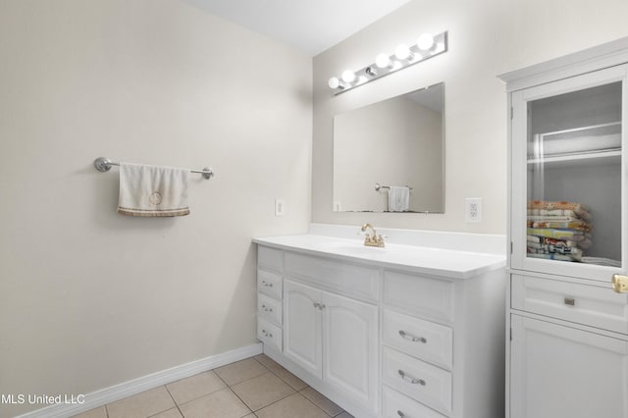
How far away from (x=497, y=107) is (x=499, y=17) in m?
0.43

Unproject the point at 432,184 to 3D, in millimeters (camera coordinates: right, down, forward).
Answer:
(667, -136, 1805)

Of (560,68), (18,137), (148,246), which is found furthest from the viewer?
(148,246)

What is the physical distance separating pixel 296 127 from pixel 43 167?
1573 millimetres

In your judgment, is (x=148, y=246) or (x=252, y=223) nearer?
(x=148, y=246)

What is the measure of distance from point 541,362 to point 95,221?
6.74ft

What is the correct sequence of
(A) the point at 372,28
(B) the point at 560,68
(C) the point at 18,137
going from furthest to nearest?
(A) the point at 372,28
(C) the point at 18,137
(B) the point at 560,68

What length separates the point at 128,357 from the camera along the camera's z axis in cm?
176

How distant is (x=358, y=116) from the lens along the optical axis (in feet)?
7.38

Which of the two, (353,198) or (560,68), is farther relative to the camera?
(353,198)

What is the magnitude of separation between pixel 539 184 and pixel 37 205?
2.15m

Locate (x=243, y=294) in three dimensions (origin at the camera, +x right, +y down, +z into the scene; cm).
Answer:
(-48, 59, 221)

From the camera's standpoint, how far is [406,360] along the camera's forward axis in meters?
1.27

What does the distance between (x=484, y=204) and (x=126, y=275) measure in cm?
192

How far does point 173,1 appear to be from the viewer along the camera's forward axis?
6.22 feet

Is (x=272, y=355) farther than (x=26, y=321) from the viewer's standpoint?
Yes

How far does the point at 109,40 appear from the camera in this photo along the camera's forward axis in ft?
5.57

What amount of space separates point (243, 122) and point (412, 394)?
1.84 meters

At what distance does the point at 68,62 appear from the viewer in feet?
5.21

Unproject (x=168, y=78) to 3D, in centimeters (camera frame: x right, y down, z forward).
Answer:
(-86, -77, 189)

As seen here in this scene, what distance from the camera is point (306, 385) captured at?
187 cm

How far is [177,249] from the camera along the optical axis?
1922 millimetres

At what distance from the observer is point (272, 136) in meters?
2.34
